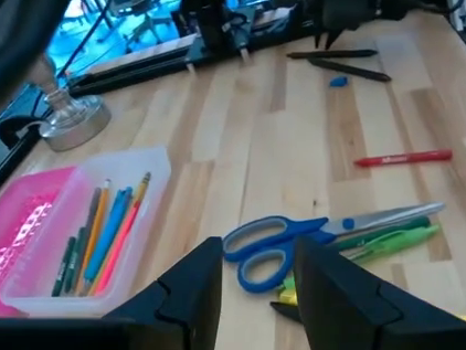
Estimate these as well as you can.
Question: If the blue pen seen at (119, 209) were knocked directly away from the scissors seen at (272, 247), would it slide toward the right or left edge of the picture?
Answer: left

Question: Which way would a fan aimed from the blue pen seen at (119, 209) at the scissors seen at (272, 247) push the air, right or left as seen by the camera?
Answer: right

